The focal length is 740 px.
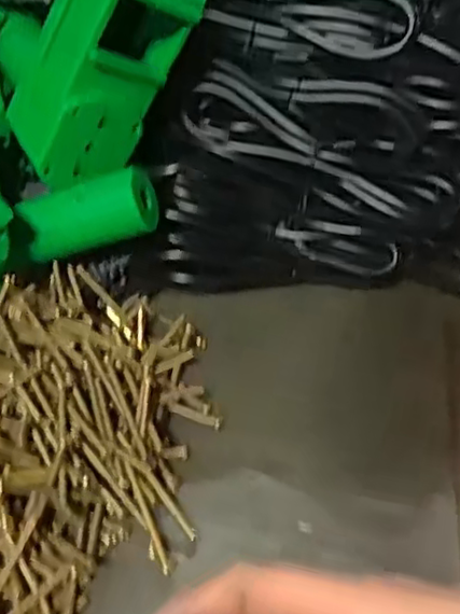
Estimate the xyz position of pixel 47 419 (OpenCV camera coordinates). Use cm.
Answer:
(-8.1, 5.0, 32.3)

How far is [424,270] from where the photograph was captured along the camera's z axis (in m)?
0.452

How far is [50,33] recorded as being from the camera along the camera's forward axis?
379mm

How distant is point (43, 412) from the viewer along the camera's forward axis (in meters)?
0.324

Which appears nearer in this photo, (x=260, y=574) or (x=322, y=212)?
(x=260, y=574)

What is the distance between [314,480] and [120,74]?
0.213 meters

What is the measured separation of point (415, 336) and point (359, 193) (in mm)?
93

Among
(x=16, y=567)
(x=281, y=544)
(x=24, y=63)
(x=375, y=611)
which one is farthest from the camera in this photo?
(x=24, y=63)

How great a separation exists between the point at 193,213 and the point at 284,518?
168 millimetres

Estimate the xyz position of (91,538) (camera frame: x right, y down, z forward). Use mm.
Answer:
(-59, 99, 309)

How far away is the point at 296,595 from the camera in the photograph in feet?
0.735

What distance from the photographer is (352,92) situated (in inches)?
15.89

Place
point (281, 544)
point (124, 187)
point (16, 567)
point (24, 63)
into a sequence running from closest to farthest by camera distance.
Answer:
point (16, 567) → point (281, 544) → point (124, 187) → point (24, 63)

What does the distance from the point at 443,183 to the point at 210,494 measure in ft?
0.673

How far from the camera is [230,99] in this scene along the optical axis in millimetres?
418

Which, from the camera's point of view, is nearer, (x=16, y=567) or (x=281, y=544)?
(x=16, y=567)

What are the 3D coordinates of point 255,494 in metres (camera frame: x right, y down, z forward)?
(0.011, 0.085, 0.333)

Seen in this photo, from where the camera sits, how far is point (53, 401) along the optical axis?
331 millimetres

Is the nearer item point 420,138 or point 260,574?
point 260,574

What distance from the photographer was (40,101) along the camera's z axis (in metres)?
0.374

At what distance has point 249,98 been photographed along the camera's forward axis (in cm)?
41.5

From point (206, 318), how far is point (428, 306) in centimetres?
13.0

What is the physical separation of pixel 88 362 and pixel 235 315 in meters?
0.112
